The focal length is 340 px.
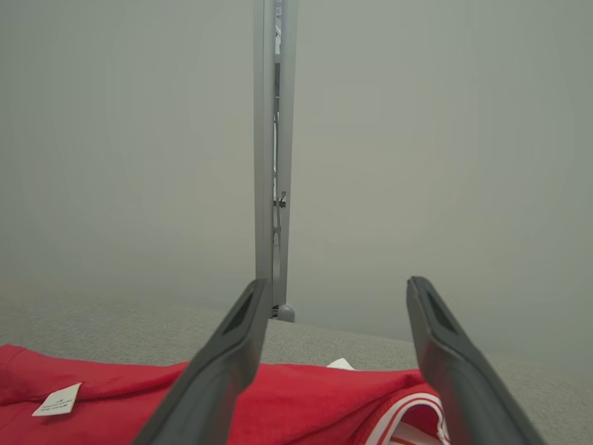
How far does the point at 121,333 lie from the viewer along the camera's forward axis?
409 millimetres

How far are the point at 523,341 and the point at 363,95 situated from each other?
1.885 ft

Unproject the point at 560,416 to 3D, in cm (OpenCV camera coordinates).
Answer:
(26.9, 19.7, 29.2)

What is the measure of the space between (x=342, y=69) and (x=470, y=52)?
0.221m

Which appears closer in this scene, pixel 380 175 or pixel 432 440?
pixel 432 440

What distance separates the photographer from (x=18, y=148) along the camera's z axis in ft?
2.825

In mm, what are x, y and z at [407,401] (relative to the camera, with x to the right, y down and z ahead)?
(74, 120, 208)

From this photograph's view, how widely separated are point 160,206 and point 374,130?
490mm

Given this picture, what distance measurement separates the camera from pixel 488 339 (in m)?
0.627

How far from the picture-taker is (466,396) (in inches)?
2.41

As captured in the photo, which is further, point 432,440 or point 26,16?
point 26,16

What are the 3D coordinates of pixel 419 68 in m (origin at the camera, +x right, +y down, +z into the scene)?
(0.216, -0.268, 0.590)

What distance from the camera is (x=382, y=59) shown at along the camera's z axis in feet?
1.994

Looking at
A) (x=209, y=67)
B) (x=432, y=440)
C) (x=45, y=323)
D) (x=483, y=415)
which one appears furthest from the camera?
(x=209, y=67)

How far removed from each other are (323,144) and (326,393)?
1.711 feet

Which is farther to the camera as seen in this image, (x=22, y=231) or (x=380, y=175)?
(x=22, y=231)

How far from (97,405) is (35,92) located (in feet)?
2.671

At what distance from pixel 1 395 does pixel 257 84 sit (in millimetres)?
585

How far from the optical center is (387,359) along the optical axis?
1.239ft

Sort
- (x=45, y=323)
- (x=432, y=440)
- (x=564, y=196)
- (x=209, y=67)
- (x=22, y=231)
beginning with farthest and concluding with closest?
(x=22, y=231), (x=209, y=67), (x=564, y=196), (x=45, y=323), (x=432, y=440)

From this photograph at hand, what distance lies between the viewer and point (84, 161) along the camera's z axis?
0.816 metres

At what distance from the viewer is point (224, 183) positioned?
732 millimetres

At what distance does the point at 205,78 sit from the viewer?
2.290 ft
